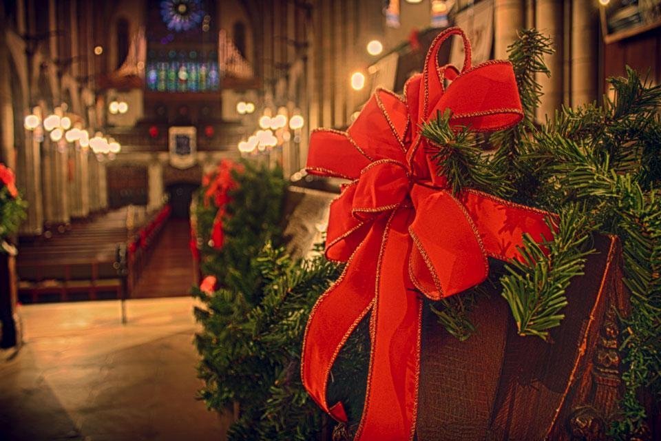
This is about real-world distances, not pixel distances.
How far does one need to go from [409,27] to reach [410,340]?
13.2 meters

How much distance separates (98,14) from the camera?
37.2 m

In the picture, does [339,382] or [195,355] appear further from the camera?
[195,355]

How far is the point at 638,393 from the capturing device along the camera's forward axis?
826mm

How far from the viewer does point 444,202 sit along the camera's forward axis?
0.78m

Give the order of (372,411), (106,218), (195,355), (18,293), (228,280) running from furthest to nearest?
(106,218) → (18,293) → (195,355) → (228,280) → (372,411)

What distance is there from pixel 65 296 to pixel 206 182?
8.83m

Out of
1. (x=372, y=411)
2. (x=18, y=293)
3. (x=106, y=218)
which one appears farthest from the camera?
(x=106, y=218)

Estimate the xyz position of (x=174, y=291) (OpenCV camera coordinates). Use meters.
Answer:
(-3.18, 1.45, 12.49)

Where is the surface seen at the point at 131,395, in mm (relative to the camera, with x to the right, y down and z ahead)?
(-1291, 1135, 3973)

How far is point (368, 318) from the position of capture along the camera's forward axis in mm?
955

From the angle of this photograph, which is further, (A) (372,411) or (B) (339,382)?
(B) (339,382)

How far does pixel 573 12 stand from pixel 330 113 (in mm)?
13119

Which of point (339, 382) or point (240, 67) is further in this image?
point (240, 67)

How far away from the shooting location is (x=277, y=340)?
107cm

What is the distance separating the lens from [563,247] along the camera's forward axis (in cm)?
75

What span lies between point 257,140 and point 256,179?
27.6 meters

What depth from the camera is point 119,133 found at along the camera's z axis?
121 feet

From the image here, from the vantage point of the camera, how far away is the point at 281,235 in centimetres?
257

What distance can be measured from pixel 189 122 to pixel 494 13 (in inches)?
1291

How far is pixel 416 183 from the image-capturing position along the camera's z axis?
86 centimetres

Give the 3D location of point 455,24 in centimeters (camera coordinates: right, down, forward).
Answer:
(143, -225, 704)

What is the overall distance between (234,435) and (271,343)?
0.21 m
